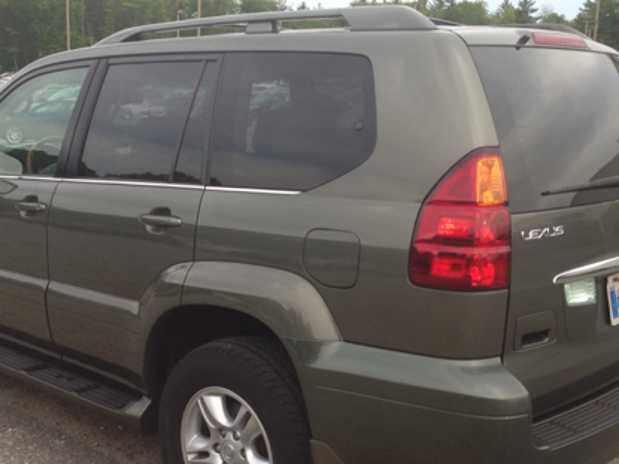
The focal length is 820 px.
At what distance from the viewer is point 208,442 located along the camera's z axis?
292 cm

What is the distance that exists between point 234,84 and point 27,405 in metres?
2.30

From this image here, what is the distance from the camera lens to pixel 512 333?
7.85ft

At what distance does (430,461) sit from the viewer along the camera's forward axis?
2.38m

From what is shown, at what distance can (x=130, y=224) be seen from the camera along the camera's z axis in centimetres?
313

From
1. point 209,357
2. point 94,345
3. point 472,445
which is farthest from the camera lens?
point 94,345

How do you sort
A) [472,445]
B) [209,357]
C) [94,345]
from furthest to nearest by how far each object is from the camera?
[94,345]
[209,357]
[472,445]

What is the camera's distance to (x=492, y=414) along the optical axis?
2292mm

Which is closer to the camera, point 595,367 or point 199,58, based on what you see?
point 595,367

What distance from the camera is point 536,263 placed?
2.43 meters

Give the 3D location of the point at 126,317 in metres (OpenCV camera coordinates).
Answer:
(-0.72, 0.33, 3.16)

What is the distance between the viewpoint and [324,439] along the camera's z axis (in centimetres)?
252

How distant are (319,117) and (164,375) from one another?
1.25 metres

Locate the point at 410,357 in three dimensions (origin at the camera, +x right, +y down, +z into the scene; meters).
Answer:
(0.29, 0.36, 2.39)

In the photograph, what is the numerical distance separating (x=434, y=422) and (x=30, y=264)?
2.09 metres

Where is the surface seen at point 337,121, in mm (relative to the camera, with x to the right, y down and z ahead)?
(90, -356, 2666)

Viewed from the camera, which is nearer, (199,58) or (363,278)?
(363,278)

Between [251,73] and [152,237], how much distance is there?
27.8 inches

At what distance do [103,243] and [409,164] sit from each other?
1385mm

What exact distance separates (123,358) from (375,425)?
1.25 metres

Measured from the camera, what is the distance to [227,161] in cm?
294

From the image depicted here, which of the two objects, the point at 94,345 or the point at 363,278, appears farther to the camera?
the point at 94,345

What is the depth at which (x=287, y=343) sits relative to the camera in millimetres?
2581
